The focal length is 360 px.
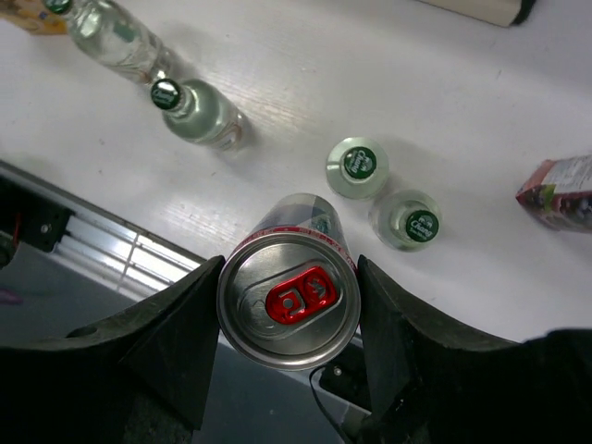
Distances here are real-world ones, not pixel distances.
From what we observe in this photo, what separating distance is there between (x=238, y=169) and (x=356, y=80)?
0.191m

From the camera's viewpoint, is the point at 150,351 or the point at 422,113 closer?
the point at 150,351

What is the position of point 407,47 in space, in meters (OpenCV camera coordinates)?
(0.130, -0.215, 0.451)

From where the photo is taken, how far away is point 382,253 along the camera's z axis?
471 mm

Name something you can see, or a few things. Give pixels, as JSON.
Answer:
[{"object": "yellow carton", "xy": [20, 11]}]

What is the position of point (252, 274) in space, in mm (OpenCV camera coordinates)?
(-18, 19, 127)

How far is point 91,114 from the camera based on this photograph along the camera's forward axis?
0.497 meters

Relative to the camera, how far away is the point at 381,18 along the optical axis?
0.451 meters

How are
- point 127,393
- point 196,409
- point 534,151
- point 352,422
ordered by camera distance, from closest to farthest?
point 127,393 → point 196,409 → point 534,151 → point 352,422

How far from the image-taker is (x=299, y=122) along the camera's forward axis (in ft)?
1.540

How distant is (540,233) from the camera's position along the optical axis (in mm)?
450

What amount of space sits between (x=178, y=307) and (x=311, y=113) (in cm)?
40.8

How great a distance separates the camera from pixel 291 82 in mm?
467

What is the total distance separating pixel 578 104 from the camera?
0.436m

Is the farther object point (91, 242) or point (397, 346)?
point (91, 242)

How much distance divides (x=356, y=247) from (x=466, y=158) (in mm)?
177

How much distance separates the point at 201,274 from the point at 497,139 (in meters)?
0.443

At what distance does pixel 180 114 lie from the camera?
332 millimetres
